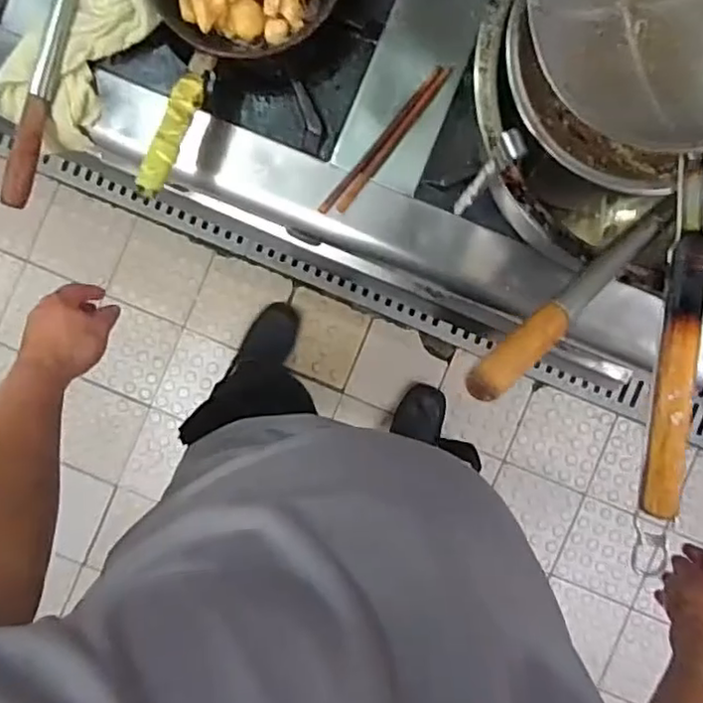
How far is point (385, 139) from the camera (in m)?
0.709
